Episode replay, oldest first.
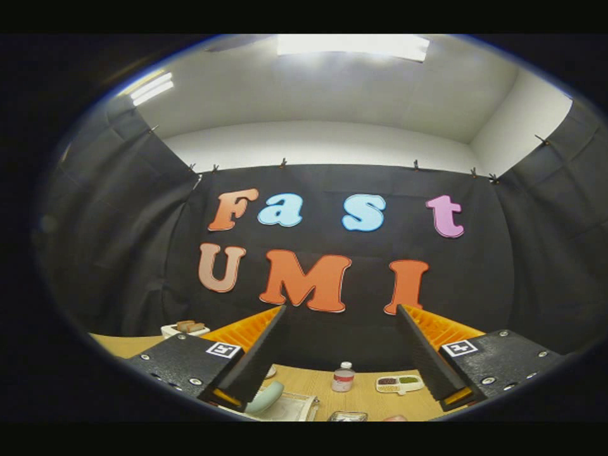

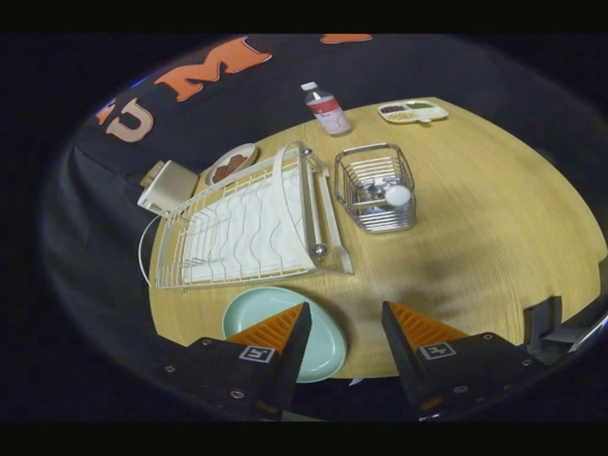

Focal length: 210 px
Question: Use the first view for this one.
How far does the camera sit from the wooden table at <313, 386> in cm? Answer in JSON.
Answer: {"answer_cm": 41.7}

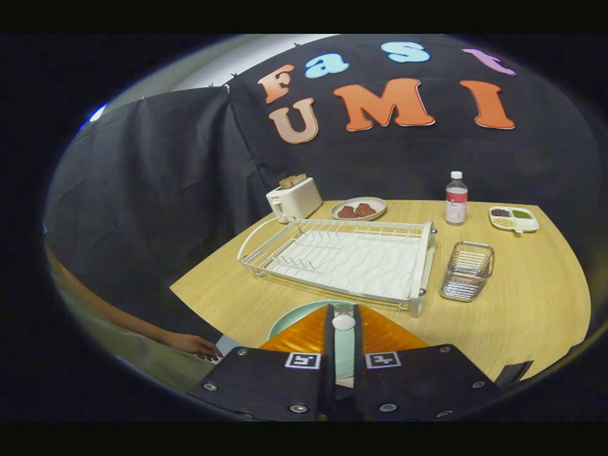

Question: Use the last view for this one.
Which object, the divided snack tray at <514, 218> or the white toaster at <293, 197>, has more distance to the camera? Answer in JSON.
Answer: {"answer": "white toaster"}

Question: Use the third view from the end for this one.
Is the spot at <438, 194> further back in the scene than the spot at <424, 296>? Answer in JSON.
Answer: {"answer": true}

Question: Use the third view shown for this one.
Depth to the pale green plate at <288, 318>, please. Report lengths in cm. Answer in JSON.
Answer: {"answer_cm": 36.5}

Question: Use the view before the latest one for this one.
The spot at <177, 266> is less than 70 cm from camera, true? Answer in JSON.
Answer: {"answer": true}

